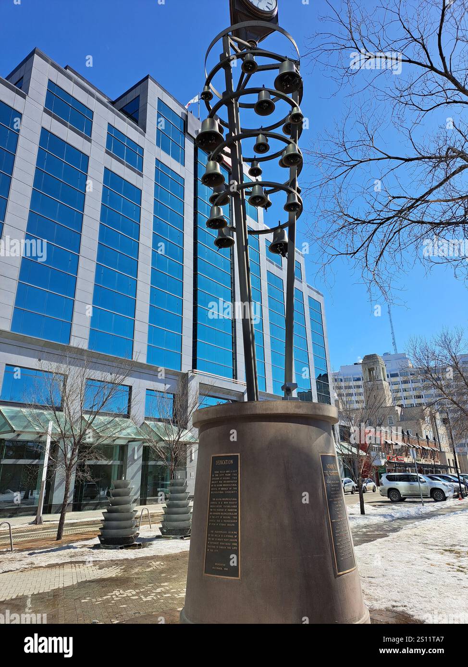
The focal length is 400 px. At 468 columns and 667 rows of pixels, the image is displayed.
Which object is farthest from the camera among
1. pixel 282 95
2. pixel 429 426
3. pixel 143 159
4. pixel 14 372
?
pixel 429 426

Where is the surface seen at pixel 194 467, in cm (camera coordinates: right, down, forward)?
(-305, 1044, 3148)

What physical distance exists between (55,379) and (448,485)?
1024 inches

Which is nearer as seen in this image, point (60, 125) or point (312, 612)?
point (312, 612)

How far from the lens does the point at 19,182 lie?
2419 cm

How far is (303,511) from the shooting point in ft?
15.6

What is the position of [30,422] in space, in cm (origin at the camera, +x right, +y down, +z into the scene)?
(-1045, 460, 2072)

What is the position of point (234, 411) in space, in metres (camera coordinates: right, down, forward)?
(0.01, 1.01, 5.19)

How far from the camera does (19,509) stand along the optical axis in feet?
71.1

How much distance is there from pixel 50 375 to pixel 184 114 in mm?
29125

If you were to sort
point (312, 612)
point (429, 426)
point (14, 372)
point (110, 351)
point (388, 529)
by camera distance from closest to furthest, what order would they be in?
point (312, 612), point (388, 529), point (14, 372), point (110, 351), point (429, 426)

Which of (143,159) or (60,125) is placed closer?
(60,125)

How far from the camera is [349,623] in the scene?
457cm

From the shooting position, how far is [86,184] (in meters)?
28.5

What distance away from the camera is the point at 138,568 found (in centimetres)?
920

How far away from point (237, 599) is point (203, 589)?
474mm

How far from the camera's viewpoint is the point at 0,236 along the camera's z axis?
22.6m

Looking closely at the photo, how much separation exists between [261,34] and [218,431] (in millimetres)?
7384

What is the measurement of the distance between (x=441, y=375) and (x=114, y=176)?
27282 millimetres

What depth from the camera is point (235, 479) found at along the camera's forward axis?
4.98 meters

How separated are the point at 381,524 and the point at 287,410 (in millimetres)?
14150

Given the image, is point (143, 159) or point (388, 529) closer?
point (388, 529)

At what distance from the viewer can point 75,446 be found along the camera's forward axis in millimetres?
14992
